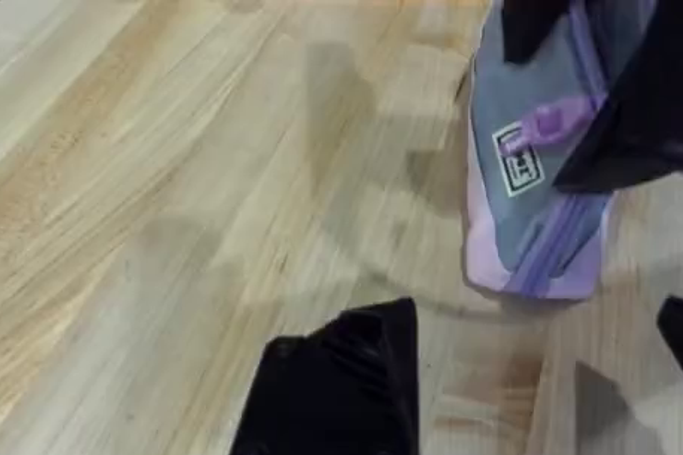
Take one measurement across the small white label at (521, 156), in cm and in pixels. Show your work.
Real span ≈ 1.9 cm
Opposite edges: (500, 165), (534, 151)
Apparent span = sqrt((534 - 500)^2 + (165 - 151)^2) = 37 px
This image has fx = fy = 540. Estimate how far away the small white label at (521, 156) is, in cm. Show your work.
Depth = focal length * real span / apparent span = 540 * 1.9 / 37 = 27.7 cm
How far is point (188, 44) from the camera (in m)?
0.363
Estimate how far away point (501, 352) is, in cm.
27.9
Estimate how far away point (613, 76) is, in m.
0.242
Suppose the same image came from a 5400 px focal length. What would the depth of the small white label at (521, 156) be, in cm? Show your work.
Depth = focal length * real span / apparent span = 5400 * 1.9 / 37 = 277.3 cm
